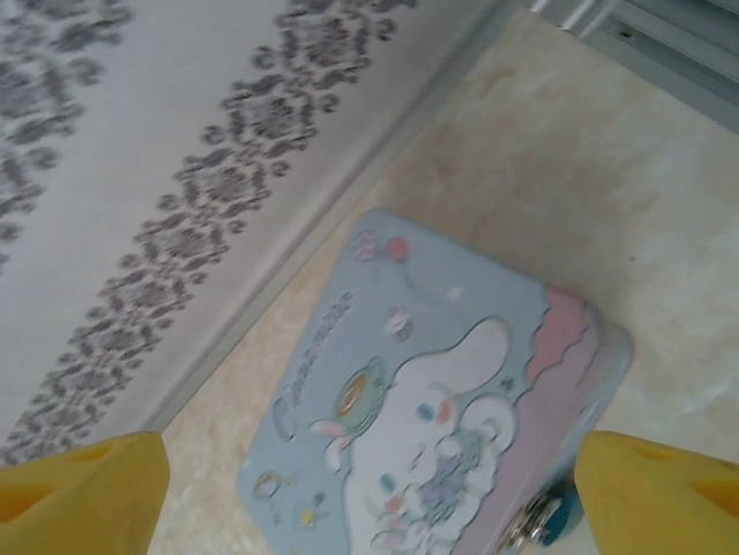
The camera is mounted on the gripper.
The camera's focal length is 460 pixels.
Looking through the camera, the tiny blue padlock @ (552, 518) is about 19.3 centimetres away.
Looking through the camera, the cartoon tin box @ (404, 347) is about 19.7 centimetres away.
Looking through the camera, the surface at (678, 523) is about 6.4 centimetres away.
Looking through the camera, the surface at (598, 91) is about 24.2 centimetres away.
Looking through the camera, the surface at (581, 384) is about 15.3 centimetres away.
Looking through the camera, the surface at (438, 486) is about 17.6 centimetres away.
